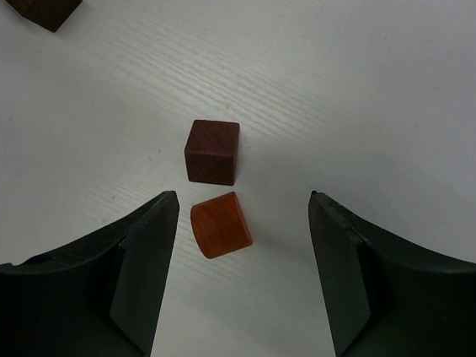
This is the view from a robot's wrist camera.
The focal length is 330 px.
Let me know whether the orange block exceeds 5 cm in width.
No.
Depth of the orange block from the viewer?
19.9 cm.
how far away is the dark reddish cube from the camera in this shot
19.3 cm.
